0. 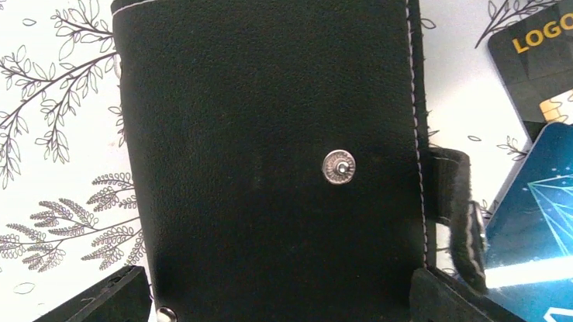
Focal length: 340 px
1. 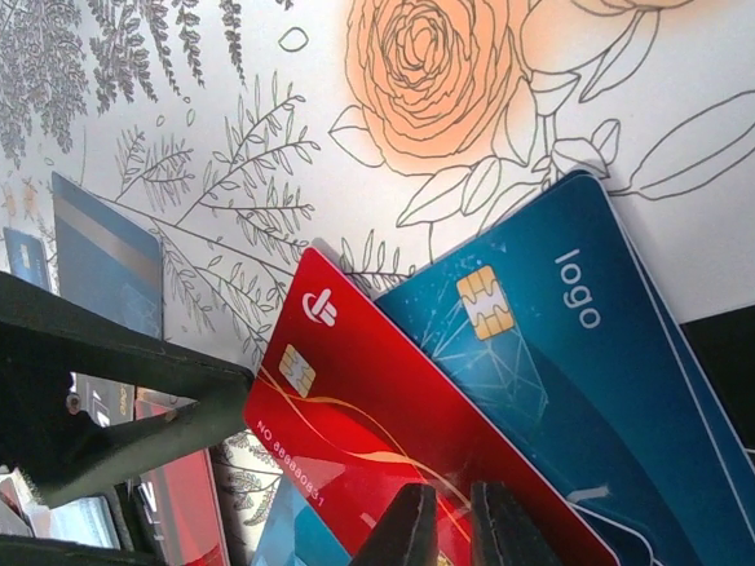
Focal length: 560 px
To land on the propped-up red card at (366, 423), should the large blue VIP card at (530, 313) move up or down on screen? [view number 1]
down
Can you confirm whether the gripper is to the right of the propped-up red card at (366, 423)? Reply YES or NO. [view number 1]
YES
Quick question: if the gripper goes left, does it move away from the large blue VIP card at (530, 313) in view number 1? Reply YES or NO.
YES
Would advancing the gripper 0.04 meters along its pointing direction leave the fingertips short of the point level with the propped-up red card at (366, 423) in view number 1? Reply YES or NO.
NO
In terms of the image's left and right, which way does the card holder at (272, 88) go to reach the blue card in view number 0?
right
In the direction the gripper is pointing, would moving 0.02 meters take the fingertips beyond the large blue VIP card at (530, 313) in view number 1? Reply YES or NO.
YES
